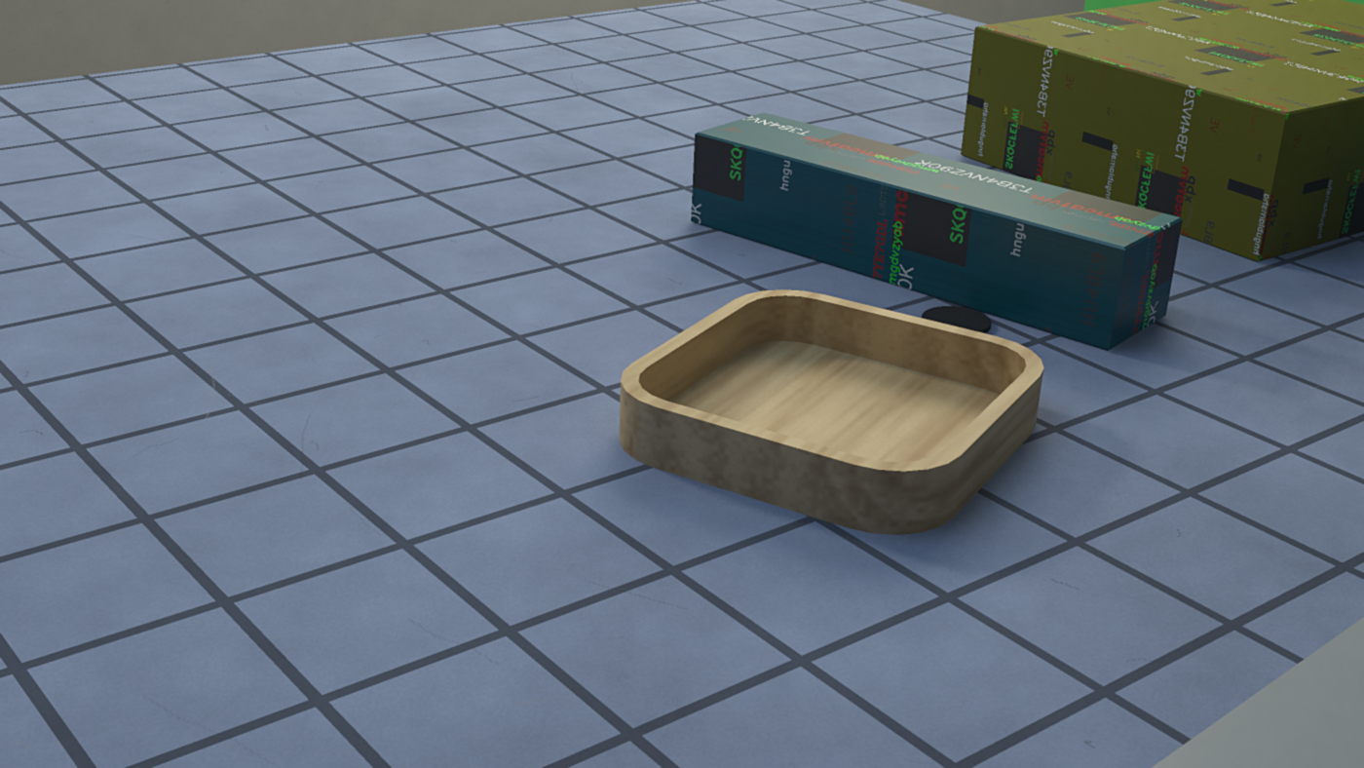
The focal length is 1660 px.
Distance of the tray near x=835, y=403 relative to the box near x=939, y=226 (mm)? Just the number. 113
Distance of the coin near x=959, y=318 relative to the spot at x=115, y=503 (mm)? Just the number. 292
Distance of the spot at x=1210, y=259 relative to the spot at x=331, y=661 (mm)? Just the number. 416
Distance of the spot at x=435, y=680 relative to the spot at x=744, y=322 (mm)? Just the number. 204
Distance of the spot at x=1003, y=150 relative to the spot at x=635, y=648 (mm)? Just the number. 428
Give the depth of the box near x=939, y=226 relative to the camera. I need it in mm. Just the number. 598
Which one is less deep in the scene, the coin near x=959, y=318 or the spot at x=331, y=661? spot at x=331, y=661
